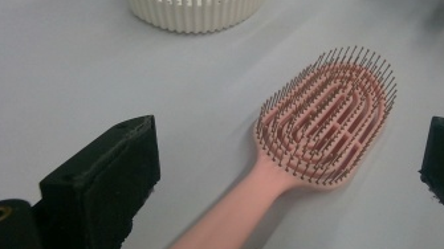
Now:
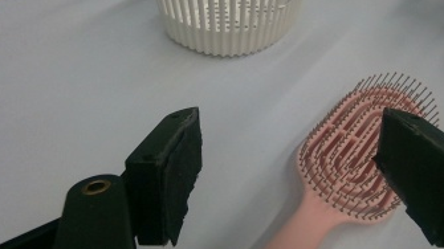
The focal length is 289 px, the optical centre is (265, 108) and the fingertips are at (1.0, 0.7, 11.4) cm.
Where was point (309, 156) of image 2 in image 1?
[266, 126]
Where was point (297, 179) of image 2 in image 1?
[253, 146]
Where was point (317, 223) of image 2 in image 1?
[268, 185]
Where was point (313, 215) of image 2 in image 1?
[264, 177]
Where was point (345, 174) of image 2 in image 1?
[302, 141]
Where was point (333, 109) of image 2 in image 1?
[294, 83]
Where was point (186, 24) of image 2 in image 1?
[148, 0]
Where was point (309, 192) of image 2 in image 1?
[262, 157]
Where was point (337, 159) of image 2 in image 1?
[294, 128]
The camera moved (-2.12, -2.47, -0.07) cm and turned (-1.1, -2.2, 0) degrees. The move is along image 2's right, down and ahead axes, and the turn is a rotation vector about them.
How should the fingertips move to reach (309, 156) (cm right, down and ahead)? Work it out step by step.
Match in image 1: (266, 126)
Lens distortion: small
With the camera's turn undone = (266, 126) rotated by (1.1, 2.2, 0) degrees = (277, 120)
Shift in y = 120 - 156 = -36 px
Pixels from centre = 120 - 108 = 12 px
Depth = (focal length * move down - pixels from centre * move ahead) / shift = (289 * (-2.47) - 12 * (-0.07)) / (-36) = (-713.83 - (-0.84)) / (-36) = -712.99 / (-36) = 19.8 cm
Right of the camera = (x - centre x) * depth / focal length = (309 - 265) * 19.8 / 289 = 3.0 cm
Down from the camera = (y - centre y) * depth / focal length = (156 - 108) * 19.8 / 289 = 3.3 cm
Offset = (right, down, depth) - fingertips = (3.0, 3.3, 19.8) - (1.0, 0.7, 11.4) = (2.0, 2.6, 8.4) cm
If I closed now, would that point be between the fingertips? no
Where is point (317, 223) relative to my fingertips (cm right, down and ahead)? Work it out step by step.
Match in image 1: (268, 185)
Lens distortion: small
With the camera's turn undone = (268, 185) rotated by (1.1, 2.2, 0) degrees = (279, 179)
Shift in y = 179 - 223 = -44 px
Pixels from centre = 179 - 108 = 71 px
Depth = (focal length * move down - pixels from centre * move ahead) / shift = (289 * (-2.47) - 71 * (-0.07)) / (-44) = (-713.83 - (-4.97)) / (-44) = -708.86 / (-44) = 16.1 cm
Right of the camera = (x - centre x) * depth / focal length = (317 - 265) * 16.1 / 289 = 2.9 cm
Down from the camera = (y - centre y) * depth / focal length = (223 - 108) * 16.1 / 289 = 6.4 cm
Offset = (right, down, depth) - fingertips = (2.9, 6.4, 16.1) - (1.0, 0.7, 11.4) = (1.9, 5.7, 4.7) cm
If I closed now, would that point be between the fingertips? no
